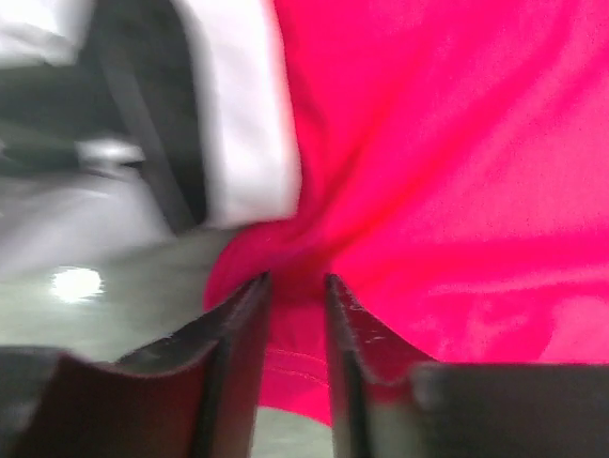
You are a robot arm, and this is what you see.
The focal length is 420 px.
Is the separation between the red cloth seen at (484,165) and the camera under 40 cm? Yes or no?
yes
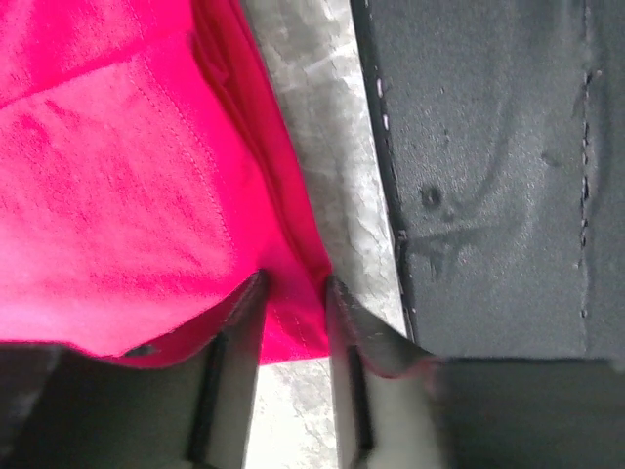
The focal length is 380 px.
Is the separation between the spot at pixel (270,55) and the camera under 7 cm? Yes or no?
no
